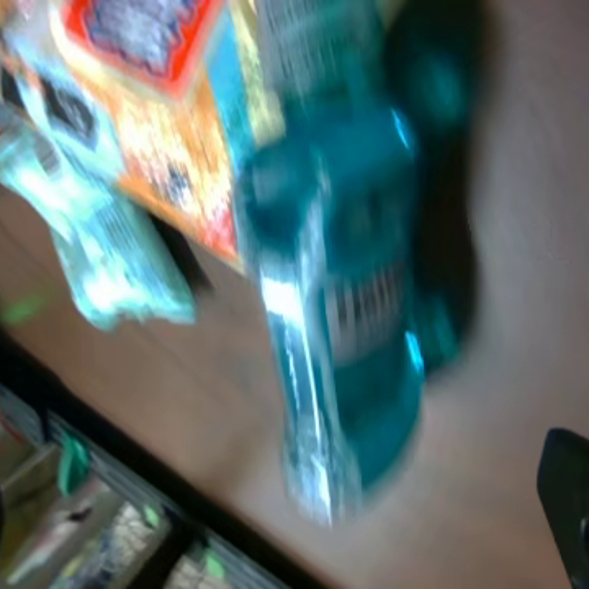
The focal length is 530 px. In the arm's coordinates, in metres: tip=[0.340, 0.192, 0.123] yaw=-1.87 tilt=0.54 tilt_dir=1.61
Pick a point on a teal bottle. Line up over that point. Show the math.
Teal bottle: at (342, 311)
Going straight down, the gripper lands at: (411, 248)
Offset right in the image ≈ -0.011 m
Offset up in the image ≈ -0.012 m
Image right, in the arm's axes = (cos(yaw), sin(yaw)) = (cos(-1.87), sin(-1.87)) = (-0.295, -0.956)
Image up, in the arm's axes = (-sin(yaw), cos(yaw)) = (0.956, -0.295)
Move = offset right × image right + offset up × image up = -0.011 × (-0.295, -0.956) + (-0.012) × (0.956, -0.295) = (-0.008, 0.014) m
New position = tip + move = (0.340, 0.192) + (-0.008, 0.014) = (0.332, 0.206) m
Distance to move = √((-0.008)² + 0.014²) = 0.016 m
Lined up to begin with (within 0.02 m)? 0.016 < 0.02, so yes
